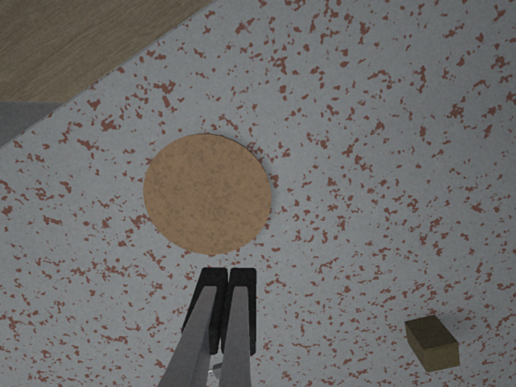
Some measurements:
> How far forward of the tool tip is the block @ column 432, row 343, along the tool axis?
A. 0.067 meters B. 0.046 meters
A. 0.067 meters
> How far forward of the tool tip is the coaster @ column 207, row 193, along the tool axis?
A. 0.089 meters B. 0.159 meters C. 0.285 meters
A. 0.089 meters
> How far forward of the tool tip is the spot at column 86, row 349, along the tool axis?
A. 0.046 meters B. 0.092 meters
B. 0.092 meters
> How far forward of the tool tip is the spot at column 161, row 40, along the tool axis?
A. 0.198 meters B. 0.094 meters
B. 0.094 meters
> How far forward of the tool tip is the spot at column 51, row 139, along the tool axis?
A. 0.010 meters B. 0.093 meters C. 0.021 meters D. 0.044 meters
B. 0.093 meters
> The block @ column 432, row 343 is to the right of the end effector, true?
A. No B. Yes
B. Yes
